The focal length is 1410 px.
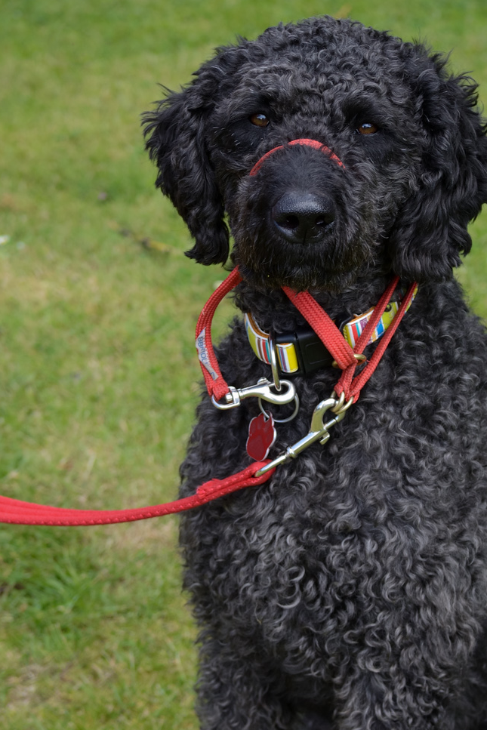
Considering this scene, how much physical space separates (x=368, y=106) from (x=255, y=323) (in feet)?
1.51

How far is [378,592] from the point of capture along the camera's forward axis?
101 inches

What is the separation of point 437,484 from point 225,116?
785mm

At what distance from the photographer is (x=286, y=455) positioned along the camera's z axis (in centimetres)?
256

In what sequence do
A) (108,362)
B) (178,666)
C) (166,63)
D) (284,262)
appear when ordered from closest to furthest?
(284,262), (178,666), (108,362), (166,63)

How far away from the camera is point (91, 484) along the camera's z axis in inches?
171

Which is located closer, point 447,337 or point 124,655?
point 447,337

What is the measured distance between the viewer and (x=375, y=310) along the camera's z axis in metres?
2.61

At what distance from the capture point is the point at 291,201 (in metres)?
2.37

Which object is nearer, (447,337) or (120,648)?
(447,337)

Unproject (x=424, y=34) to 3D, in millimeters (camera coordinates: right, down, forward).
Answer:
(865, -1576, 6723)

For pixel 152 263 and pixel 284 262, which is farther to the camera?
pixel 152 263

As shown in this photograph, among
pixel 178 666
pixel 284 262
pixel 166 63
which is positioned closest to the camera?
pixel 284 262

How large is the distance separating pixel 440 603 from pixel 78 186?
3646 mm

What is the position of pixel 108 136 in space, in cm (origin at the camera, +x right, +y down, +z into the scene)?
(-58, -99, 615)

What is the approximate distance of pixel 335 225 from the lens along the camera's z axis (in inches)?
94.7

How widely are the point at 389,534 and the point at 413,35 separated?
14.7 ft

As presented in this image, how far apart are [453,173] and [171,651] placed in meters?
1.74

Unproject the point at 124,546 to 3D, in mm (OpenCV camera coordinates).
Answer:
(-353, 539, 4192)

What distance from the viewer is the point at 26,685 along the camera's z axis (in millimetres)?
3737

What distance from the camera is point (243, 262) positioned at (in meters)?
2.54

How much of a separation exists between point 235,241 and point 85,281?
111 inches

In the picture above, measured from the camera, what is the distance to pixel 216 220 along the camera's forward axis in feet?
9.02
